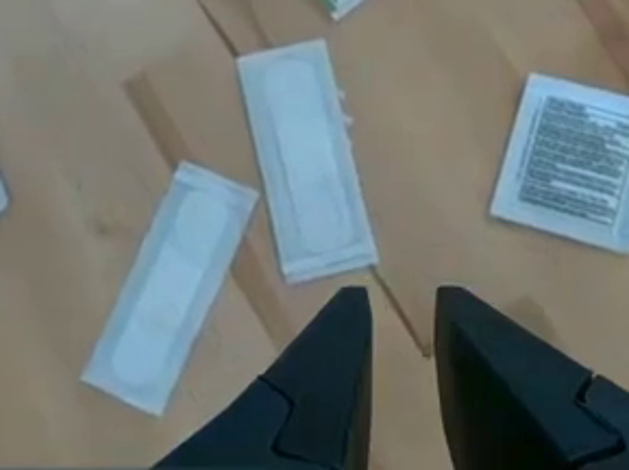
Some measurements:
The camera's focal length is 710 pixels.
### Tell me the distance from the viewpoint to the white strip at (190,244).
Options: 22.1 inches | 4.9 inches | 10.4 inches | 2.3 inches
10.4 inches

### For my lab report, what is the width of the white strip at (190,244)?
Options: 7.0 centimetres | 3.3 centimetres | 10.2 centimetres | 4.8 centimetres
3.3 centimetres

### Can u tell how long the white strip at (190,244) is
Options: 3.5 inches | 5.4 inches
3.5 inches

